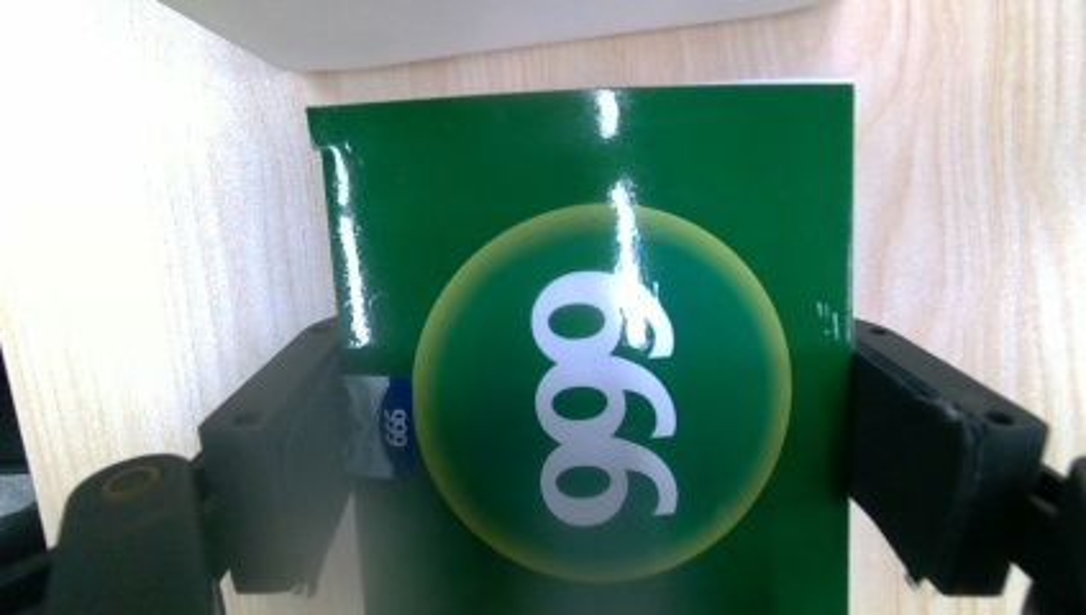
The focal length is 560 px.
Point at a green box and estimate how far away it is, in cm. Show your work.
Position in the image: (592, 239)
Opposite edges: (344, 349), (849, 349)
Apparent span = 849 - 344 = 505 px
Real span ≈ 7.3 cm
Depth = focal length · real span / apparent span = 560 · 7.3 / 505 = 8.1 cm
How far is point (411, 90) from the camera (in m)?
0.15
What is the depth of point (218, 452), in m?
0.06
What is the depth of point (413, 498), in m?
0.08
